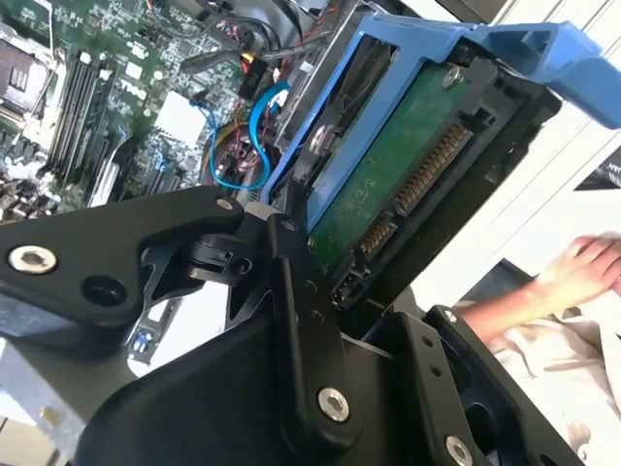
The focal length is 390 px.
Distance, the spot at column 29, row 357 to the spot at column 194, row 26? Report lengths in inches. ~14.7 in
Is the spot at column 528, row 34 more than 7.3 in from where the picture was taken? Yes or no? no
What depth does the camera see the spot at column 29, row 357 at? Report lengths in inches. ~2.4 in
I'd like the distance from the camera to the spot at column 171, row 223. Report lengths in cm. ~9.0 cm
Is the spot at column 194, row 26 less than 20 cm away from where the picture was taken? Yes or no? no
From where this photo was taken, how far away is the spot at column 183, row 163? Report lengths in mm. ~430 mm
